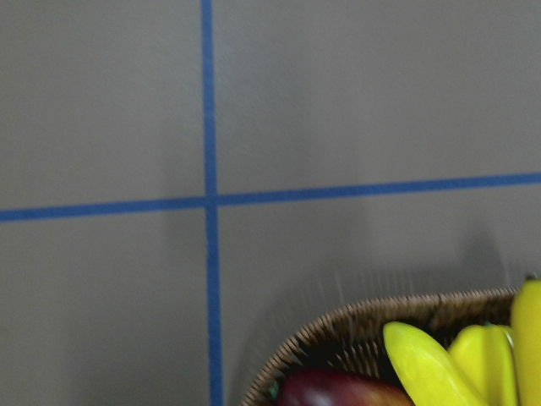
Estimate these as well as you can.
Query: What distance is the spot at pixel [57, 278] from the camera at? (in inches) Format: JSON
Result: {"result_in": 12.1}
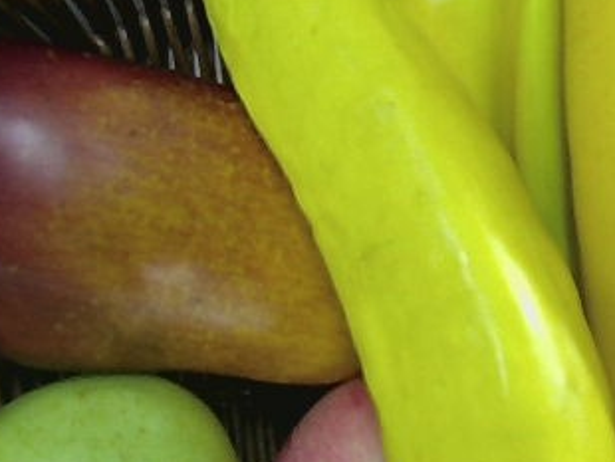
Query: What distance is the spot at pixel [445, 264] from the camera at? (in inches) Format: JSON
Result: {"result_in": 5.7}
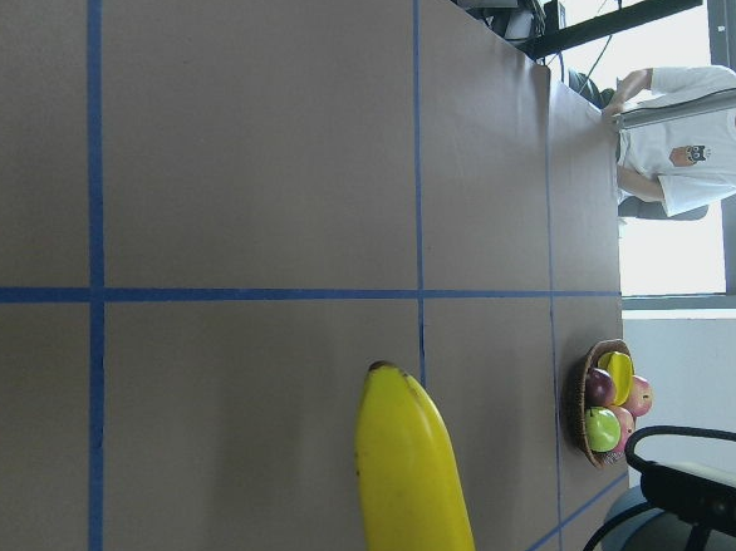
Query: What distance is the spot at pixel [83, 38] from the camera at? (in inches) Format: JSON
Result: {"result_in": 15.8}
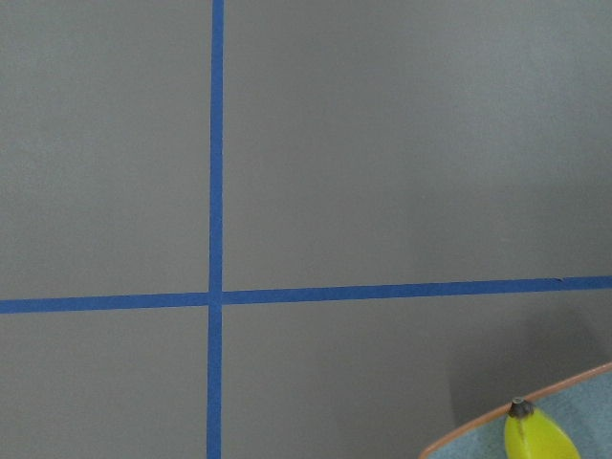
Query: What distance is the spot at pixel [218, 439] from the camera at? (in inches) Format: JSON
Result: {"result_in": 12.4}
